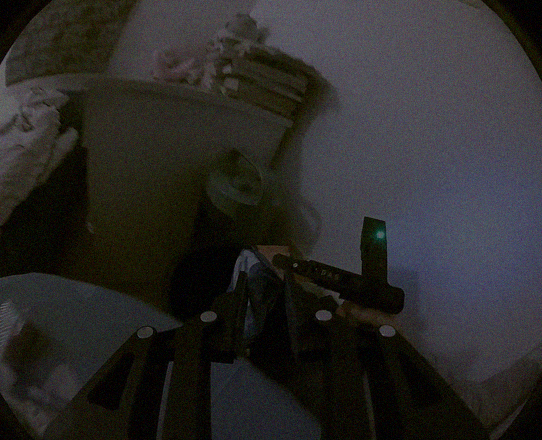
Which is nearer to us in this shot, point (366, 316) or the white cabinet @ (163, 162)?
Point (366, 316)

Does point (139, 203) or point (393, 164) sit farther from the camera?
Point (139, 203)

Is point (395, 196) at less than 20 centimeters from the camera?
No

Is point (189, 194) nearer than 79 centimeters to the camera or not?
Yes

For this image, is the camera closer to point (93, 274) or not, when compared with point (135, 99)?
No

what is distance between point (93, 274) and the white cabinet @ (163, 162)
54.0 centimeters

